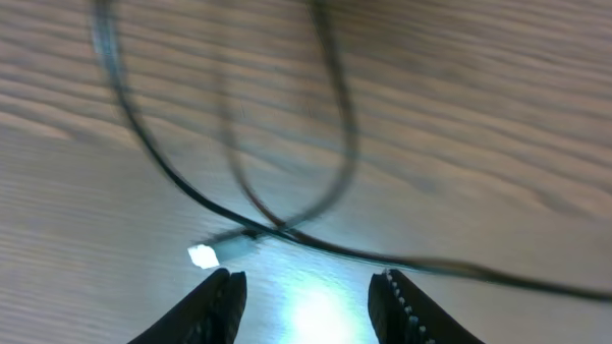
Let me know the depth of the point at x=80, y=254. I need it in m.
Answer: 0.224
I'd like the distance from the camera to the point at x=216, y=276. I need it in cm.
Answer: 8.7
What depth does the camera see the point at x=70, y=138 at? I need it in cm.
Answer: 21.2
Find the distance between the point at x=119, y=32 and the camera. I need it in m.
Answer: 0.201
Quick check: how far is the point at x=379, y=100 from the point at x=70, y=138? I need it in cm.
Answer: 19.8
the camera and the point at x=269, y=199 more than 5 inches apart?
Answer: yes
